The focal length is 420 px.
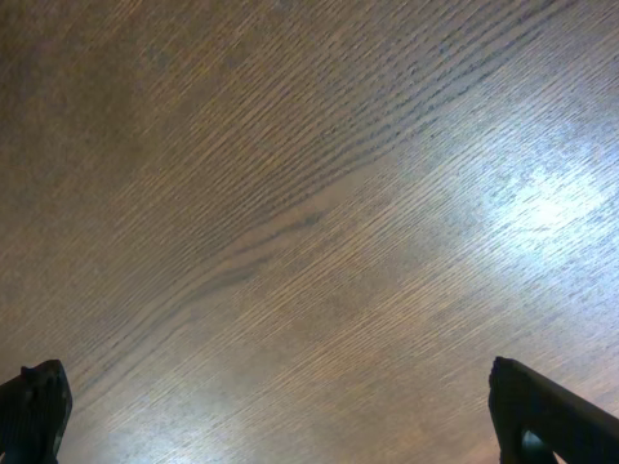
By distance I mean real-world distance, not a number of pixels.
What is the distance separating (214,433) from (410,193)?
213 millimetres

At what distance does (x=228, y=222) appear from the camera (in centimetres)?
22.8

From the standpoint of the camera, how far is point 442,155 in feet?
0.735

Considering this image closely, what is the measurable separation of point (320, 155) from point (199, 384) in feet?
0.561

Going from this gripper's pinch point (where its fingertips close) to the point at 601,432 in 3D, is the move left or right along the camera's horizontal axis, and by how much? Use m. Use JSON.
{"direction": "right", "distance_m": 0.054}

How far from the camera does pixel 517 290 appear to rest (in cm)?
26.3

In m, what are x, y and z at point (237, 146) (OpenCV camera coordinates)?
(-0.037, -0.044, 0.211)

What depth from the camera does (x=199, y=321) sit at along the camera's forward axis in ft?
0.828

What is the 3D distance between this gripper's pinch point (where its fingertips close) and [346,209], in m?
0.148

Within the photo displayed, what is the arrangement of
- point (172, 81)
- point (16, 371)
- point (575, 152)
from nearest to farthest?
point (172, 81), point (575, 152), point (16, 371)

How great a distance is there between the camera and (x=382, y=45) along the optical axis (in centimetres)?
19.9

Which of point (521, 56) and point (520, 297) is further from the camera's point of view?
point (520, 297)

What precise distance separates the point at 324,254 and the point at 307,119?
7.7 cm

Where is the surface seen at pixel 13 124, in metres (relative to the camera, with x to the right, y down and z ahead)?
(-0.148, -0.054, 0.195)

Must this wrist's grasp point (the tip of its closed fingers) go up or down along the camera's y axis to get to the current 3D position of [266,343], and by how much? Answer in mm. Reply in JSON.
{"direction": "down", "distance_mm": 36}

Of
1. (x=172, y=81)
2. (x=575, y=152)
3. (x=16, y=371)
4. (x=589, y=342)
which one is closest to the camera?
(x=172, y=81)

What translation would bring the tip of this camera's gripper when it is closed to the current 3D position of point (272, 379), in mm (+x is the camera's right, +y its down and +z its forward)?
(-15, 63, 181)

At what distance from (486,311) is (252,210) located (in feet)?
0.518

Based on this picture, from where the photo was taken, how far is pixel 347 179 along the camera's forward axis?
225 mm

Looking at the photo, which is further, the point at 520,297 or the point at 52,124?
the point at 520,297

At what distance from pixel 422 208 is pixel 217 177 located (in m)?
0.112

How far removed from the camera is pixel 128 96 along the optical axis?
196 millimetres

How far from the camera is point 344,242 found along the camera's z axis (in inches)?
9.43

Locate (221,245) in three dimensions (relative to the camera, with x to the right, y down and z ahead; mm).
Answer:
(-50, 8, 233)

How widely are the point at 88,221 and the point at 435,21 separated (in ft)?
0.664

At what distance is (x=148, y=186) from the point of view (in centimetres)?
21.5

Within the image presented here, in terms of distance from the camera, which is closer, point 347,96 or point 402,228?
point 347,96
